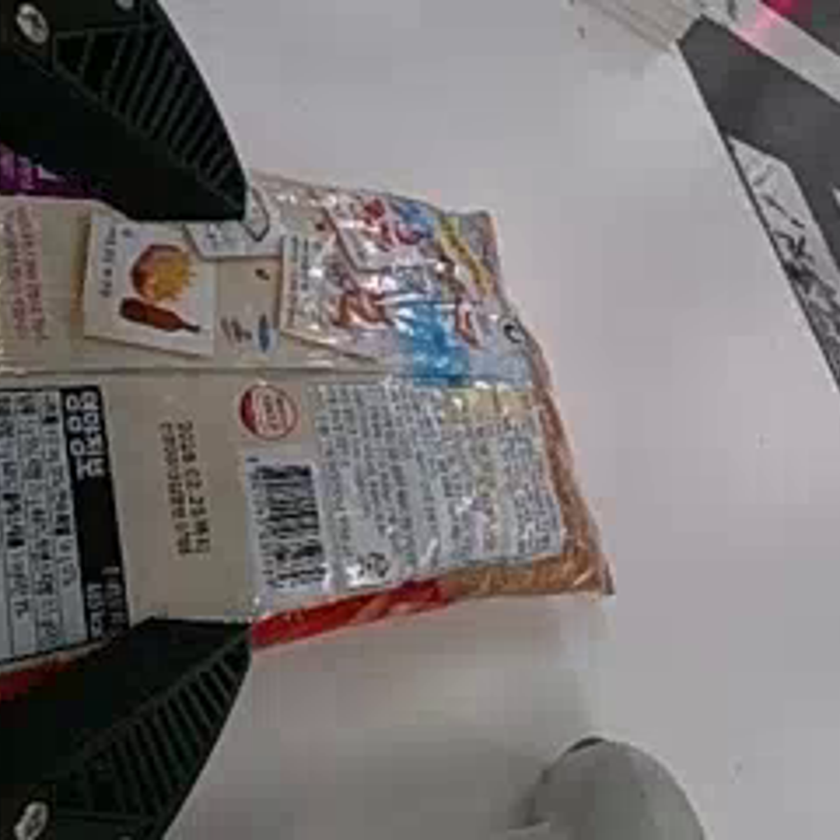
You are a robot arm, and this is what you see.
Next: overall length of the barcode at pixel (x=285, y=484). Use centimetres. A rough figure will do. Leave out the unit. 3
